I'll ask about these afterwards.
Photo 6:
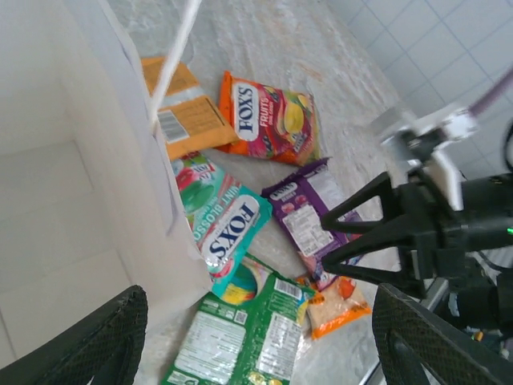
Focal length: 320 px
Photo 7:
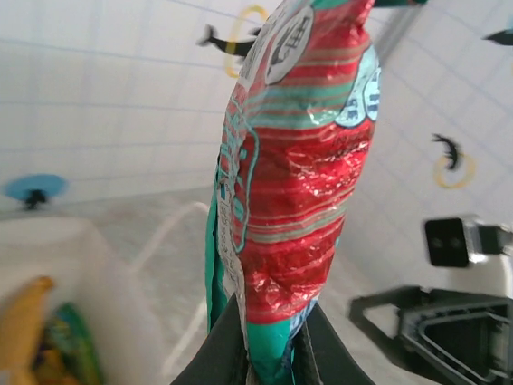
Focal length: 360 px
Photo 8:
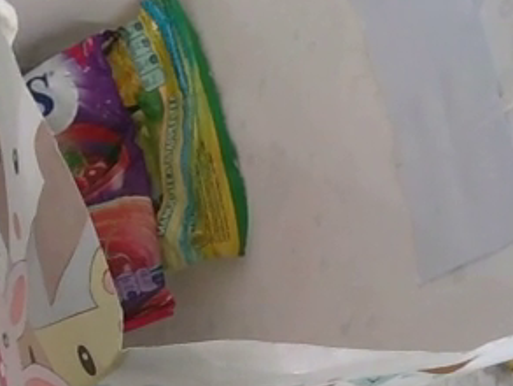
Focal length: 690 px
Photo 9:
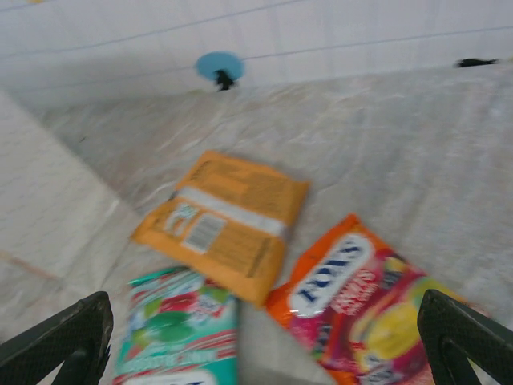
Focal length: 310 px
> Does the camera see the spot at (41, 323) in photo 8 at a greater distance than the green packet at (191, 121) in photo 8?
No
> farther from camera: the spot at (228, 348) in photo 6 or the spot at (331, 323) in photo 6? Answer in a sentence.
The spot at (331, 323) in photo 6 sits farther back.
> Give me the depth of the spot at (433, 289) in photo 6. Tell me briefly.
Depth: 50 cm.
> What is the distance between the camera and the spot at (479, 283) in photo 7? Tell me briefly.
Depth: 27 cm.
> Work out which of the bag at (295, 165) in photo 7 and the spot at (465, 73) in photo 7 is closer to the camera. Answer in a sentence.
The bag at (295, 165) in photo 7 is nearer the lens.
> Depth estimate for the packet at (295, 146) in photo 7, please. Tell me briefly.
Depth: 6 cm.
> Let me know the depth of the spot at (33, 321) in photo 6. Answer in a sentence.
I'd say 30 cm.
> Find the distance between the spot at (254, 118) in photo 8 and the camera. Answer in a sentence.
The spot at (254, 118) in photo 8 sits about 30 cm away.
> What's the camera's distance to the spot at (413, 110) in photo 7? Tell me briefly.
75 cm or so.
